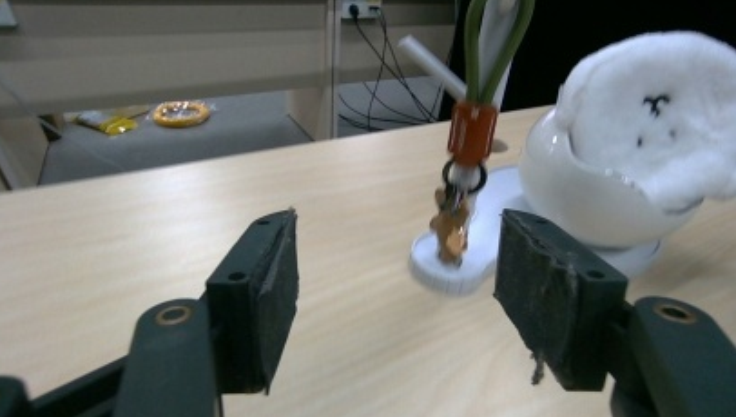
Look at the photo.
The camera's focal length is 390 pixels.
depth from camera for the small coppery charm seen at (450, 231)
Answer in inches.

It's roughly 10.6 inches from the lens.

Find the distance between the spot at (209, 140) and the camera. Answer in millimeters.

Looks like 1754 millimeters.

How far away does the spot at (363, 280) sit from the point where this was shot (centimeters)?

I'd estimate 29.1 centimeters.

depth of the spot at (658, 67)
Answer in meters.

About 0.273 meters.

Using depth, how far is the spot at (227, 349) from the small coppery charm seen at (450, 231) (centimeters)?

Looks like 21.5 centimeters.

